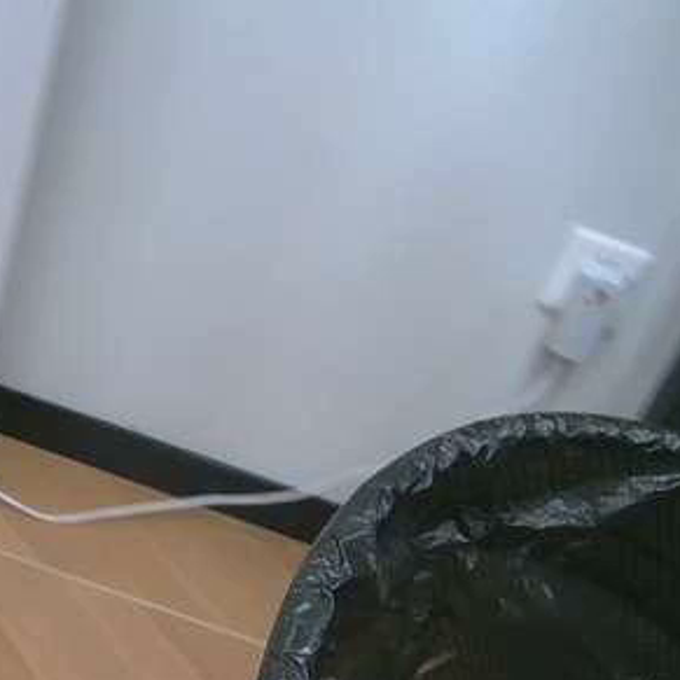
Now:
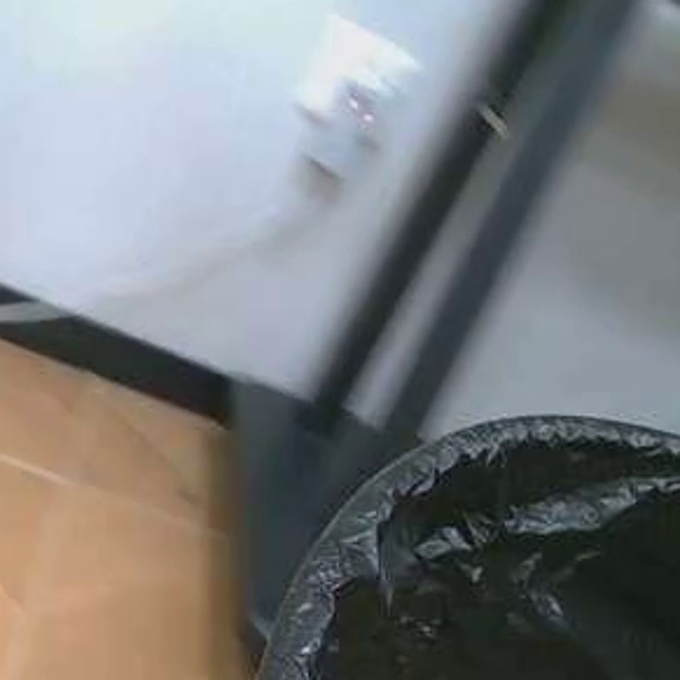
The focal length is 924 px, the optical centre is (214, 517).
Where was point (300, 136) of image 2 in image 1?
[540, 330]
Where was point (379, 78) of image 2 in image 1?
[614, 272]
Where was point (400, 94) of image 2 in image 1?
[633, 285]
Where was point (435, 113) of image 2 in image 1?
[675, 304]
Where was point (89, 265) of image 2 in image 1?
[330, 452]
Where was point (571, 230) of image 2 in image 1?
out of view
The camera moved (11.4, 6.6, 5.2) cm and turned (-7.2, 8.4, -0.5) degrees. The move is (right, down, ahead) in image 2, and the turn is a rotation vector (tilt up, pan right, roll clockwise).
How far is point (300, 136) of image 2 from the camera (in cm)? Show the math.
Same point in image 1: (540, 330)
Lens distortion: small
Corrected for the turn = (540, 330) rotated by (7.2, -8.4, 0.5) degrees = (404, 218)
Shift in x = 404 − 300 = 104 px
Pixels from centre = 404 − 214 = 190 px
Depth = (focal length × move right − pixels from centre × move ahead) / shift = (924 × 11.4 − 190 × 5.2) / 104 = (10533.6 − 988) / 104 = 9545.6 / 104 = 91.8 cm
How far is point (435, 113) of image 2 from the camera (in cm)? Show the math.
Same point in image 1: (675, 304)
Lens distortion: small
Corrected for the turn = (675, 304) rotated by (7.2, -8.4, 0.5) degrees = (532, 198)
Shift in x = 532 − 435 = 97 px
Pixels from centre = 532 − 214 = 318 px
Depth = (focal length × move right − pixels from centre × move ahead) / shift = (924 × 11.4 − 318 × 5.2) / 97 = (10533.6 − 1653.6) / 97 = 8880 / 97 = 91.5 cm
